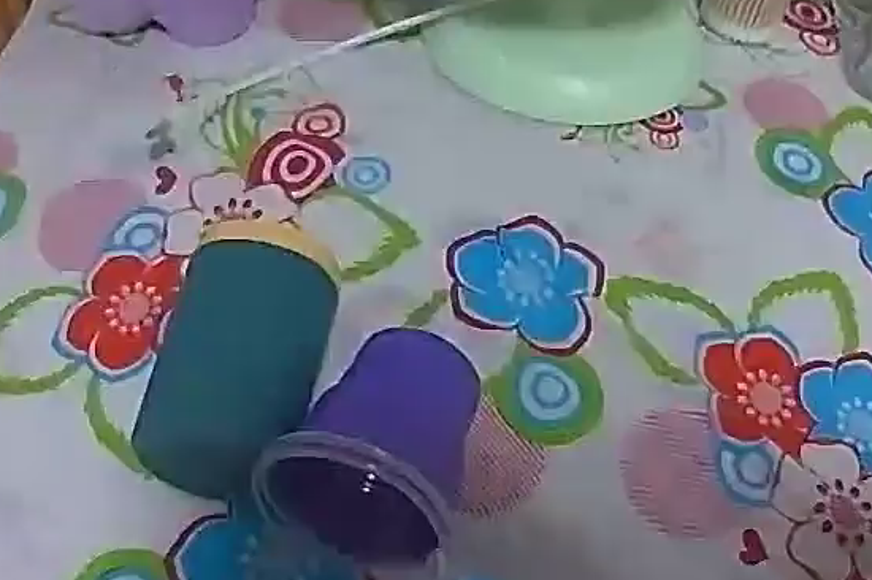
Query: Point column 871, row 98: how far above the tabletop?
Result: 0.000 meters
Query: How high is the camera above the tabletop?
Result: 0.364 meters
